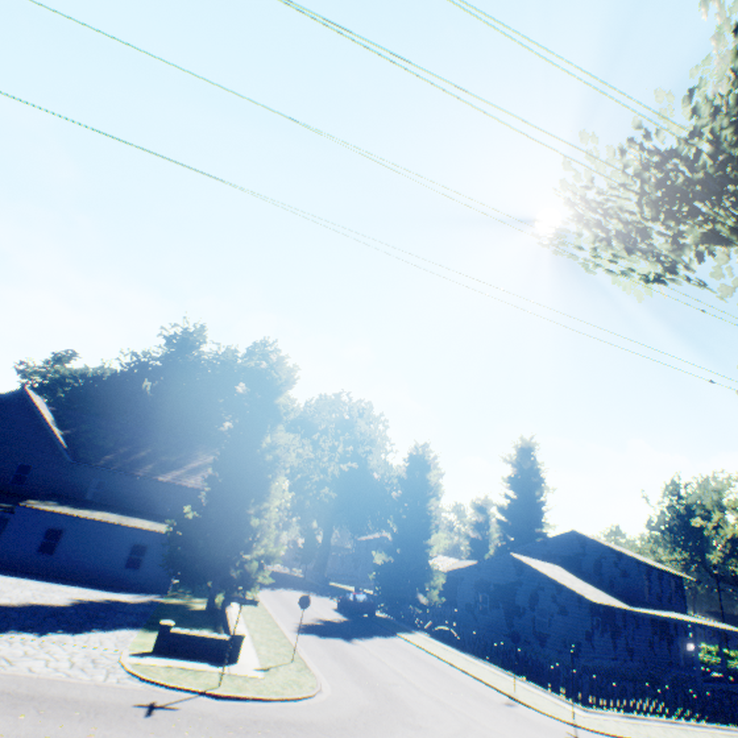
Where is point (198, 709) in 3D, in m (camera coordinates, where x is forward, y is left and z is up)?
(11.03, 4.29, -8.56)

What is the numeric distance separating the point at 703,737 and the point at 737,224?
22.1 metres

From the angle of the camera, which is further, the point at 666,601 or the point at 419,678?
the point at 666,601

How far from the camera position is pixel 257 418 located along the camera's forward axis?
91.4 feet

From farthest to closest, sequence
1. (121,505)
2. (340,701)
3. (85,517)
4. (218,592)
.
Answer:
(121,505) > (85,517) > (218,592) > (340,701)

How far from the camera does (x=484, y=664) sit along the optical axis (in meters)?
24.3

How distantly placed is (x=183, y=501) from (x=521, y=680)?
26195 mm

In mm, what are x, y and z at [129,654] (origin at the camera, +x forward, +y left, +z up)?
(14058, 7674, -9141)

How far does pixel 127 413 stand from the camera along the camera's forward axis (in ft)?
162

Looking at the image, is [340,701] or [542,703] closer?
[340,701]

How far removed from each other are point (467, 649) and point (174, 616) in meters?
18.1

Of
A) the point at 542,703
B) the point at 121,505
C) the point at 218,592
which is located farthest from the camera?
the point at 121,505

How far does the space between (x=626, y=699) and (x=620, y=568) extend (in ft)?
62.7

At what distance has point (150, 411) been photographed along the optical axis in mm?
45057

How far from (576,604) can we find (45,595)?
30.8 meters

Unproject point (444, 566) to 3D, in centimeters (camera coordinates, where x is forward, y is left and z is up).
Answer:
(5524, -985, -2533)

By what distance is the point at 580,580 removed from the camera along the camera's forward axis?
1332 inches

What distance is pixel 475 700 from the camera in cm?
1695

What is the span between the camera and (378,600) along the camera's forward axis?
42976 millimetres

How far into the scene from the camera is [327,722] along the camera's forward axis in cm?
1177

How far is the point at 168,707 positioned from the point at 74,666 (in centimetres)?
355

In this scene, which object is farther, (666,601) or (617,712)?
(666,601)

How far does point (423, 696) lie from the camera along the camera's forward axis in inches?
633
